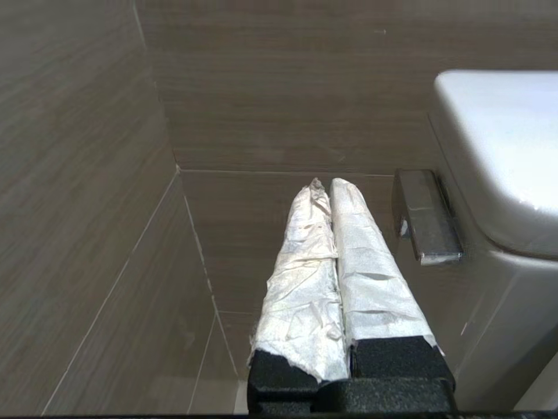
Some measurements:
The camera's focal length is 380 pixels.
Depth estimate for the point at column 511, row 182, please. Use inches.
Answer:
Roughly 6.7 in from the viewpoint.
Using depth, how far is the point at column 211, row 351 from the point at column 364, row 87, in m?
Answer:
Best guess: 0.528 m.
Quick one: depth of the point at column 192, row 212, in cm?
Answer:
Roughly 54.2 cm.
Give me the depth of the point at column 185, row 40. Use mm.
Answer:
The point at column 185, row 40 sits about 397 mm away.
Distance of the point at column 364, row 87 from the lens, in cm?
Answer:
About 40.8 cm.
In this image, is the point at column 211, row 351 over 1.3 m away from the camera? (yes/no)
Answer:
no
